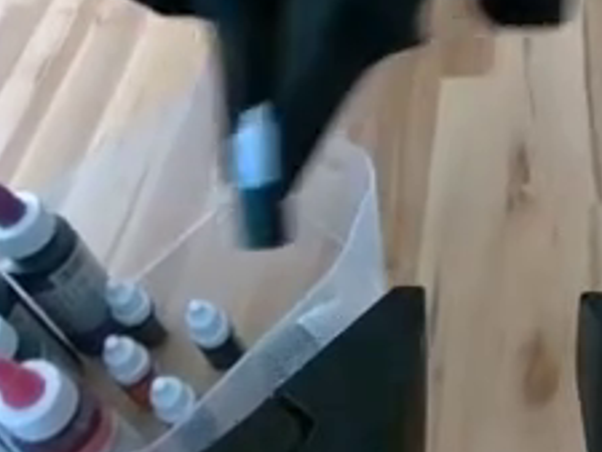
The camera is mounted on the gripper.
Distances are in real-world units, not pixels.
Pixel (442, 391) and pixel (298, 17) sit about 205 millimetres from each other.
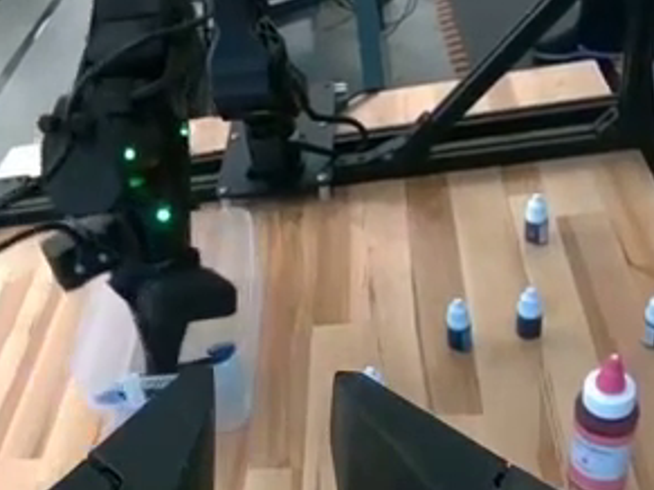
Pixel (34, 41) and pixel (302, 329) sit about 3575 millimetres from each other.
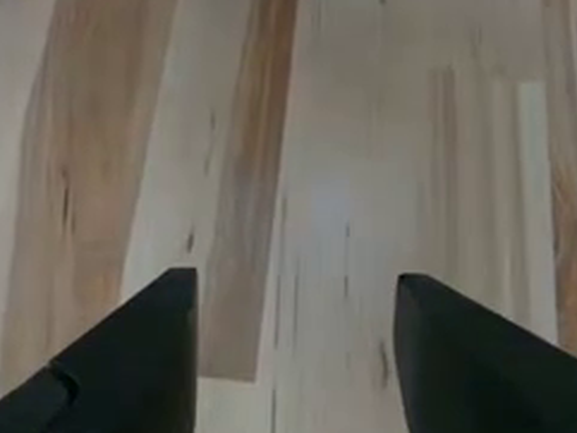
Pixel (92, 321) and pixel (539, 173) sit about 154 millimetres from each other.
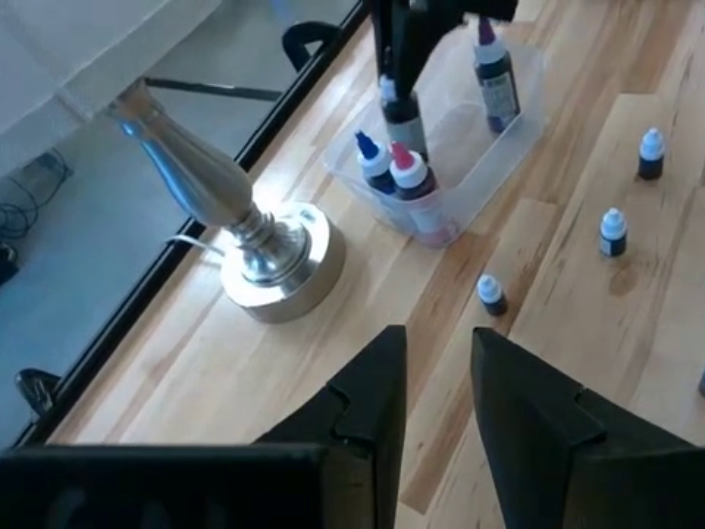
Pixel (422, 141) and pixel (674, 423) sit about 297 millimetres from each other.
